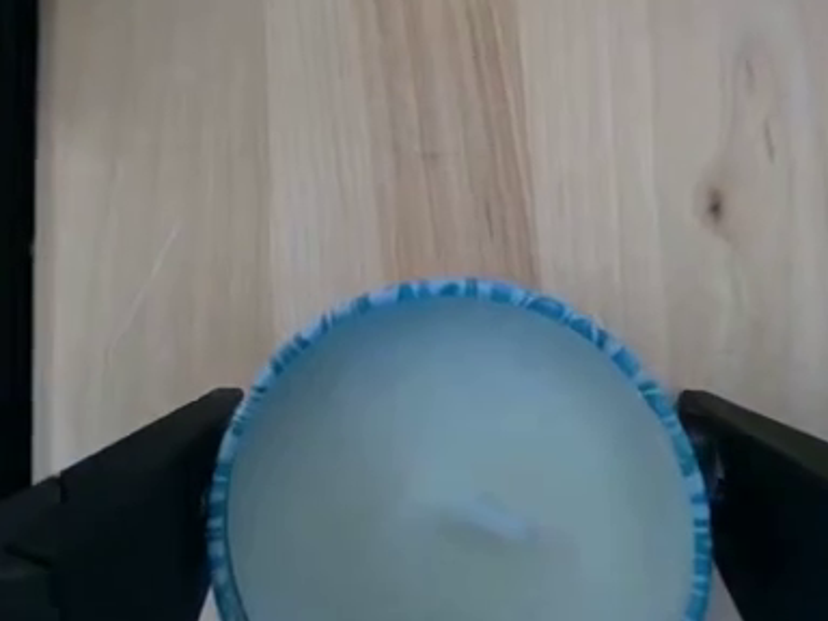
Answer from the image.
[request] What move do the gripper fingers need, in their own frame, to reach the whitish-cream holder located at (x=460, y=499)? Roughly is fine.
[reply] Travel 0 centimetres to the left, 0 centimetres down and 2 centimetres back.
